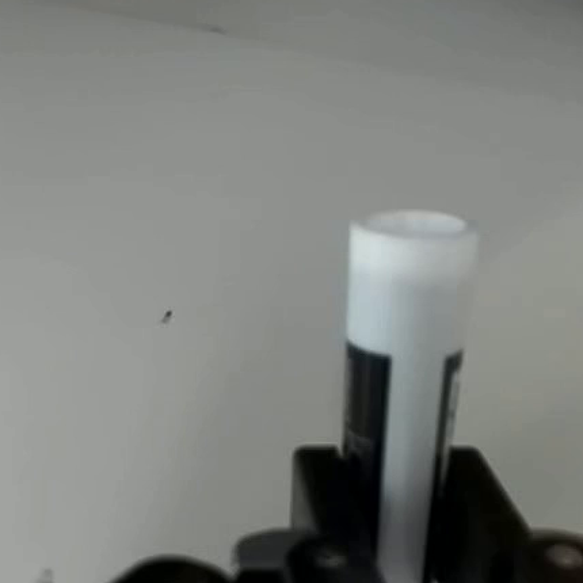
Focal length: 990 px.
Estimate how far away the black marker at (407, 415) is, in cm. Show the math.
Physical size ≈ 1.7 cm
Endpoints: (343, 412), (454, 418)
Size in pixels = √((454 − 343)² + (418 − 412)²) = 111 px
Distance from the camera = focal length × physical size ÷ size in pixels = 990 × 1.7 ÷ 111 = 15.2 cm
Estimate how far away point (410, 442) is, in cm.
15.0
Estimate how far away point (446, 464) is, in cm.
15.5
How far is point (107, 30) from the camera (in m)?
0.499
